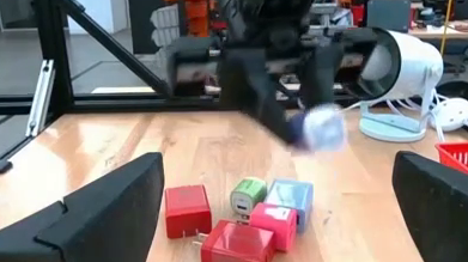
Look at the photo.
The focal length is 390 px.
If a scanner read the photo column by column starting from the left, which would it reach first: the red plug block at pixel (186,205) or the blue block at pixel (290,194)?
The red plug block.
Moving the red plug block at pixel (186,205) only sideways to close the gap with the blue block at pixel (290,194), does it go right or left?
Right.
